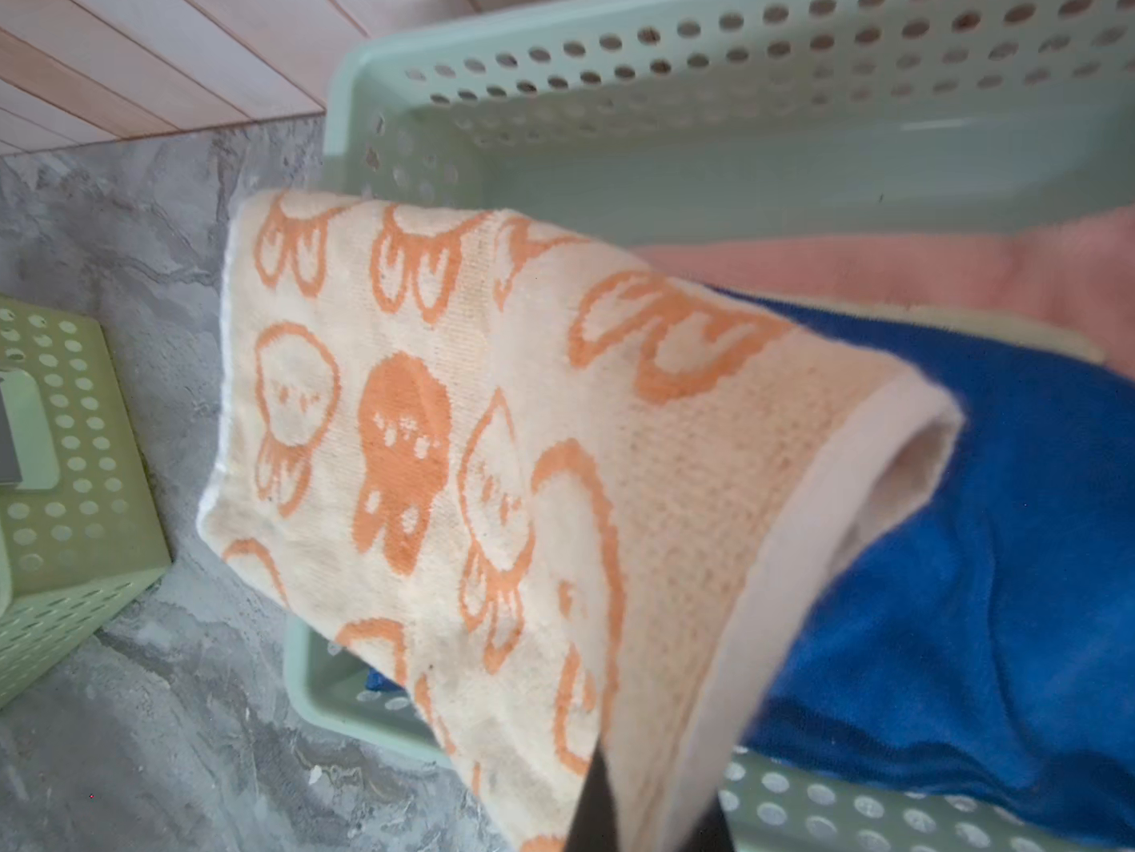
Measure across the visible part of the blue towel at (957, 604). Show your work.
Actual span: about 13.2 cm
Edges: (909, 791), (1024, 348)
Apparent span = sqrt((1024 - 909)^2 + (791 - 348)^2) = 458 px
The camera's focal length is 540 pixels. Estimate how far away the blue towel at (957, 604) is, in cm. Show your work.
Depth = focal length * actual span / apparent span = 540 * 13.2 / 458 = 15.6 cm
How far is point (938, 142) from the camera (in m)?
0.218
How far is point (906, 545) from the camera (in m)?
0.158
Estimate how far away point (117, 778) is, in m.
0.371
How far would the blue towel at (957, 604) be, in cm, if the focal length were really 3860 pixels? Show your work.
Depth = focal length * actual span / apparent span = 3860 * 13.2 / 458 = 111.2 cm
